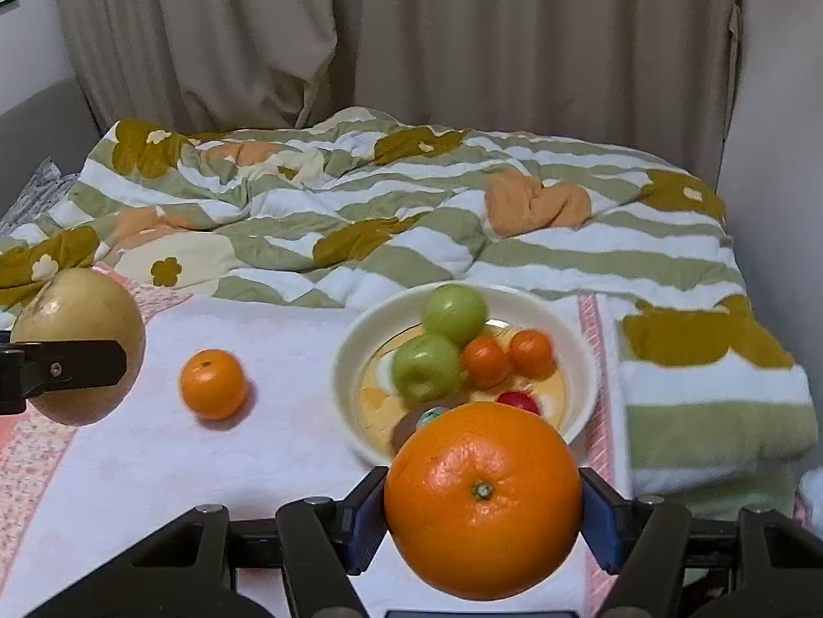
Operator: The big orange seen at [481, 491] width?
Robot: 5.0 centimetres
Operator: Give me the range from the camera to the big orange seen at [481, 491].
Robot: 11.2 centimetres
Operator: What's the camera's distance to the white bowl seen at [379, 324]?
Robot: 41.7 centimetres
